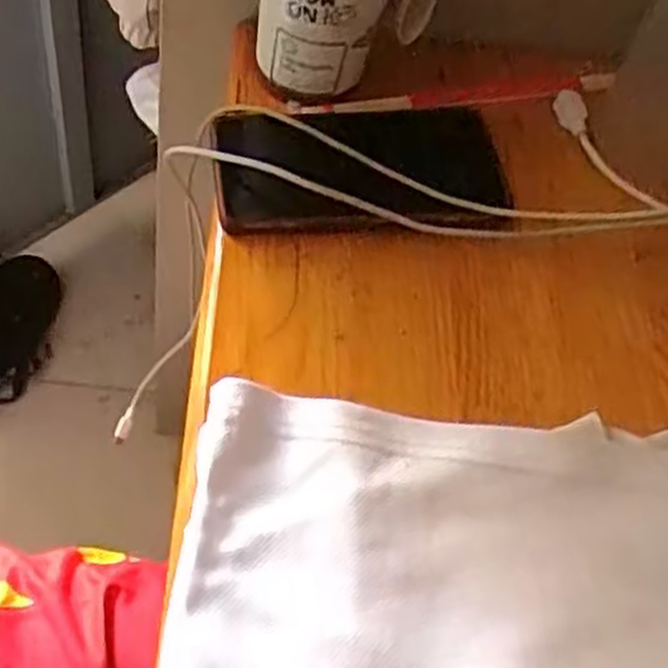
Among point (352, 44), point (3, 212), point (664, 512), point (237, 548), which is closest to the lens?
point (237, 548)

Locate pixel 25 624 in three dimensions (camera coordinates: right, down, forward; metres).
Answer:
(-0.187, 0.176, 0.512)

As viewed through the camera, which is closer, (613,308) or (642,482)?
(642,482)

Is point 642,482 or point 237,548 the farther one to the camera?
point 642,482

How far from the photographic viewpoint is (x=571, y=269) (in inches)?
18.57

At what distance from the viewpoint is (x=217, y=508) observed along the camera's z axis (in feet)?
1.19

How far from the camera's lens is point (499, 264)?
0.46 meters

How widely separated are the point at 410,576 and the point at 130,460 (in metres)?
0.92

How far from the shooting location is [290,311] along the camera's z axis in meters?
0.43

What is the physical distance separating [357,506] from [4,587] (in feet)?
0.89

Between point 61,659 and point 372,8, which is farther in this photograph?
point 61,659

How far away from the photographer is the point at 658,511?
0.40m

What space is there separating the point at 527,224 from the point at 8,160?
2.507ft

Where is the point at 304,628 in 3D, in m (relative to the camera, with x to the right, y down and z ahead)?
(-0.013, 0.117, 0.350)

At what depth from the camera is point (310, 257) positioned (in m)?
0.45

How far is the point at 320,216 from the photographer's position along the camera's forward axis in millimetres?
457

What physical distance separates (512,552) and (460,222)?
0.584 ft

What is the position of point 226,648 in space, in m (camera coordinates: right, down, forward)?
(-0.043, 0.122, 0.340)

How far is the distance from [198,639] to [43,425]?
3.066 feet

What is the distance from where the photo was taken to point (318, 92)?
50.0cm

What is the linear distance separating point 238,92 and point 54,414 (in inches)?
31.66

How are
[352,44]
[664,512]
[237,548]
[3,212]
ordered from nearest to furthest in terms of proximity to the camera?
[237,548], [664,512], [352,44], [3,212]

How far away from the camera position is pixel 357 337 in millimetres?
434
